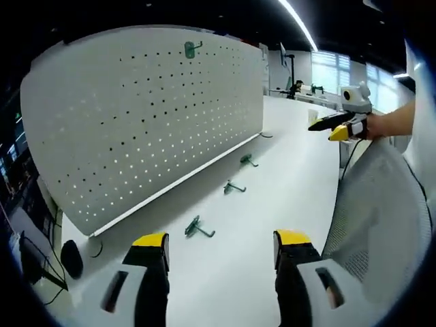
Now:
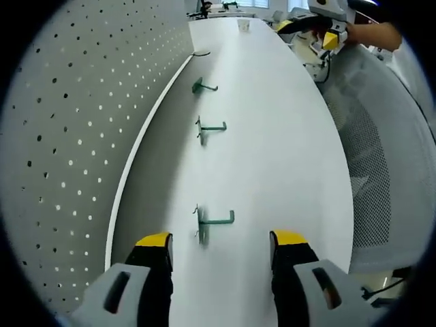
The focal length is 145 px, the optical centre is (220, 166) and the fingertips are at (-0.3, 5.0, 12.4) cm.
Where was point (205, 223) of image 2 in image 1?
[196, 227]
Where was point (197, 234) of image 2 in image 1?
[188, 230]
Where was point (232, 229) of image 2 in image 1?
[210, 241]
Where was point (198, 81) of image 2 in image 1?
[247, 155]
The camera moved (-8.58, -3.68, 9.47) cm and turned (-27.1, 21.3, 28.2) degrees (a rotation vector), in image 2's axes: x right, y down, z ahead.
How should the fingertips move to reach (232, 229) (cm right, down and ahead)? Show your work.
Same point in image 1: (210, 241)
Lens distortion: small
Corrected for the turn = (210, 241) rotated by (27.1, -21.3, -28.2) degrees = (177, 179)
Parallax in x = 177 - 232 = -55 px
Pixels from centre = 177 - 220 = -43 px
Depth = (focal length * move right - pixels from centre * move ahead) / parallax = (145 * (-8.58) - (-43) * 9.47) / (-55) = (-1244.1 - (-407.21)) / (-55) = -836.89 / (-55) = 15.2 cm
Right of the camera: about 1.4 cm
Down from the camera: about 7.1 cm
Offset = (right, down, depth) - fingertips = (1.4, 7.1, 15.2) - (-0.3, 5.0, 12.4) = (1.7, 2.1, 2.8) cm
Between the fingers? no
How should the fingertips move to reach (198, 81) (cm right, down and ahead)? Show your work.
Same point in image 1: (247, 155)
Lens distortion: too large to triangulate
Estimated depth: about 25.1 cm
Right of the camera: about -4.3 cm
Down from the camera: about -17.0 cm
Offset = (right, down, depth) - fingertips = (-4.3, -17.0, 25.1) - (-0.3, 5.0, 12.4) = (-4.0, -22.0, 12.7) cm
Between the fingers? no
